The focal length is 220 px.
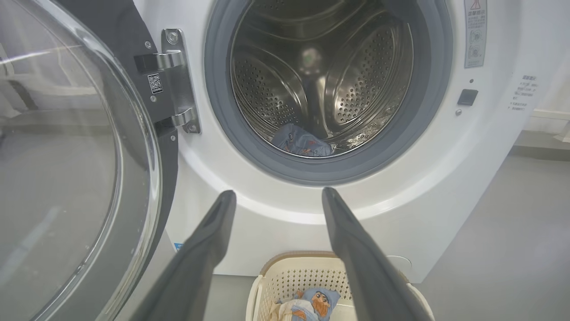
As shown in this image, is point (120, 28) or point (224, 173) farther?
point (224, 173)

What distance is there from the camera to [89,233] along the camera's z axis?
207 mm

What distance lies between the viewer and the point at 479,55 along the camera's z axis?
10.62 inches

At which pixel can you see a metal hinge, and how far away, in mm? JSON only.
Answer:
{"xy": [176, 80], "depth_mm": 279}

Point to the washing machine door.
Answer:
(67,156)

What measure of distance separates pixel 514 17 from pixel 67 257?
54.0 cm

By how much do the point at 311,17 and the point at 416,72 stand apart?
336mm

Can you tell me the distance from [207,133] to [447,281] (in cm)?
68.4

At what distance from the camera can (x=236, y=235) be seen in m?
0.440

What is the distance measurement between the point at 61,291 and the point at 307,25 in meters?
0.630

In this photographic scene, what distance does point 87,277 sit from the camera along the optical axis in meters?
0.187

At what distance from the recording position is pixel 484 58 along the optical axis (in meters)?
0.270

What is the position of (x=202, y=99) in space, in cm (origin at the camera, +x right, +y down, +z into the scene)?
(-12.0, -10.5, 31.4)

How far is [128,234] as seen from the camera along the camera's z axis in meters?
0.193

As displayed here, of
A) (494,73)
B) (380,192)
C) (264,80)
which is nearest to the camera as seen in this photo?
(494,73)

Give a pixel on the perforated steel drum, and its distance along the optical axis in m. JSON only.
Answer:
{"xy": [356, 67], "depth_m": 0.577}

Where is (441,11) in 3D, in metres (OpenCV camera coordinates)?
(0.186, -0.190, 0.246)

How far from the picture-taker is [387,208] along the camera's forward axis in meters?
0.392

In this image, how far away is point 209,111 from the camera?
324mm

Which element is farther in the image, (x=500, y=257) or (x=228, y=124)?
(x=500, y=257)
